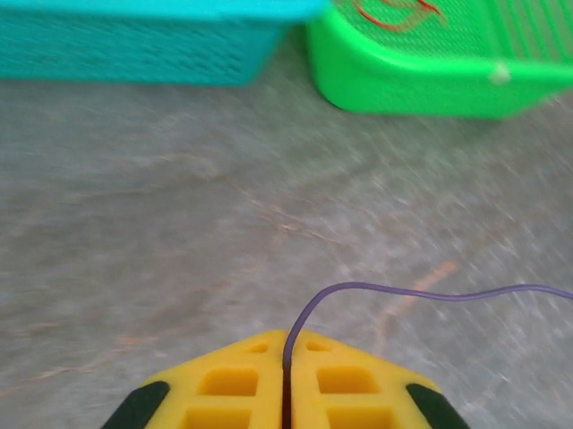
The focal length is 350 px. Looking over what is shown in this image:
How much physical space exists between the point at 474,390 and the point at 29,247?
30.9cm

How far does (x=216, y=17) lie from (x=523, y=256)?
287mm

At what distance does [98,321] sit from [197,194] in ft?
0.334

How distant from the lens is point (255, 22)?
0.181 meters

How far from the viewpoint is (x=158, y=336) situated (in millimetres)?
215

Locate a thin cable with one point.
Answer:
(382, 289)

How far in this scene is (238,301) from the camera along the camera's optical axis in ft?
0.758

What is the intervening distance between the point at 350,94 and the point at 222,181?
4.56 inches

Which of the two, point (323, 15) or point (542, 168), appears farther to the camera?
point (542, 168)

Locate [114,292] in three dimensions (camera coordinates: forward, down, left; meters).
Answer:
(0.219, 0.048, 0.105)

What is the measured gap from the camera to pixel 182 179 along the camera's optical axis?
0.822 feet

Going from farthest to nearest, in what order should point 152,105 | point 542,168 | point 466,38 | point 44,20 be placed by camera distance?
point 466,38, point 542,168, point 152,105, point 44,20

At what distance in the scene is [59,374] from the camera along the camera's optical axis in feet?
0.654

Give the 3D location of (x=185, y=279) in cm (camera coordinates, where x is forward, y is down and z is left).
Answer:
(22.9, 4.2, 6.3)

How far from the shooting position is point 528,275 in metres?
0.280

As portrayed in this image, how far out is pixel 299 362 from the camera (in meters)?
0.072

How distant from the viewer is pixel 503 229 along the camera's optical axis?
0.290m

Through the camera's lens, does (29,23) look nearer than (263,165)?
Yes
